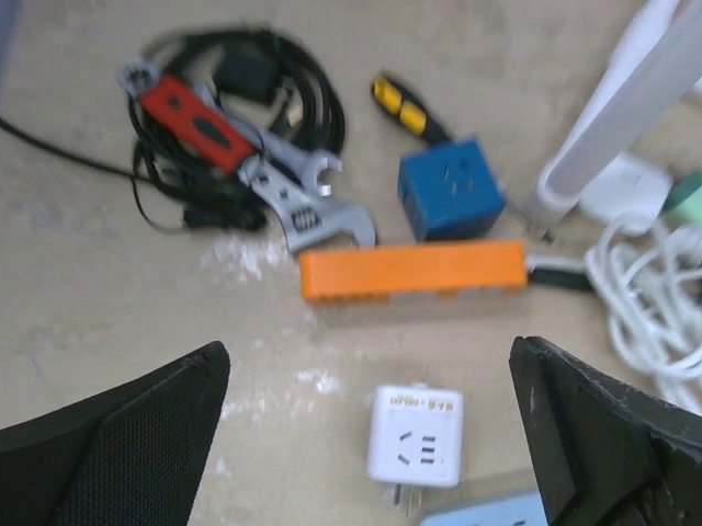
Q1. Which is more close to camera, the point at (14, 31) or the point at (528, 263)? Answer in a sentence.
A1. Between the point at (14, 31) and the point at (528, 263), the lens is nearest to the point at (528, 263).

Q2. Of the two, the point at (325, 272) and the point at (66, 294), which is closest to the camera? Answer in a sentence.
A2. In the depth comparison of the point at (325, 272) and the point at (66, 294), the closer one is the point at (325, 272).

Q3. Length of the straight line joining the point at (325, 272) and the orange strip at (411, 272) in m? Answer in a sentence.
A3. The distance separating the point at (325, 272) and the orange strip at (411, 272) is roughly 0.059 meters.

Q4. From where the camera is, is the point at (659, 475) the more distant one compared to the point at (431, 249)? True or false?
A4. False

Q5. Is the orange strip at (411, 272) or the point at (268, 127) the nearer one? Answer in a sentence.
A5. Looking at the orange strip at (411, 272) and the point at (268, 127), the camera sits closer to the orange strip at (411, 272).

